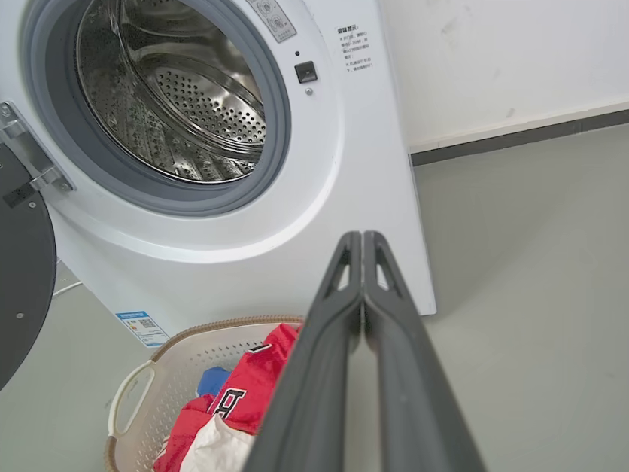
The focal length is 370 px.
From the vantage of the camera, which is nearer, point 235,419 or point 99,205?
point 235,419

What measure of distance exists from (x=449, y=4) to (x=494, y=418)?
89.1cm

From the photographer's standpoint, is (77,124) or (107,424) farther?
(107,424)

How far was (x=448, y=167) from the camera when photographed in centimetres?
106.8

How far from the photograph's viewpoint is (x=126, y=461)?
1.761 ft

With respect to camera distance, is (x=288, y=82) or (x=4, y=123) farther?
(x=4, y=123)

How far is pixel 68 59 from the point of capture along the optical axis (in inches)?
20.52

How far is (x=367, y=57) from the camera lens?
399mm

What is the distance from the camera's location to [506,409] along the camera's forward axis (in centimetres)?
53.3

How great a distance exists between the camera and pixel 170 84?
862mm

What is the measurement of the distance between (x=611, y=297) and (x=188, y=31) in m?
0.97

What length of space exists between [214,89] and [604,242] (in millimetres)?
897

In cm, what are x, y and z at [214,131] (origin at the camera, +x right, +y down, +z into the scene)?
(-24.1, -25.3, 91.6)

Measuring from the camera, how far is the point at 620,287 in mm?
603

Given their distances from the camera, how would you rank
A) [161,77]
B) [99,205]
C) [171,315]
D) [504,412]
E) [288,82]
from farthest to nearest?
[161,77] > [171,315] > [99,205] > [504,412] > [288,82]

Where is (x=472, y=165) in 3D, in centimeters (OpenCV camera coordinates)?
(46.0, -20.9, 104.1)

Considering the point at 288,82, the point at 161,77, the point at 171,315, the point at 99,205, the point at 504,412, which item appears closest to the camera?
the point at 288,82

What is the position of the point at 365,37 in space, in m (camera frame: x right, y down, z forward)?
(0.054, -0.213, 0.386)

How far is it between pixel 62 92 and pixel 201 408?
485 millimetres

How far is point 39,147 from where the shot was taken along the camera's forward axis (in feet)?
1.84

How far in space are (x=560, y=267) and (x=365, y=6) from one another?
0.61 m

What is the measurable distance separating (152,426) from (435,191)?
2.675 ft

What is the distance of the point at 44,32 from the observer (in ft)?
1.51
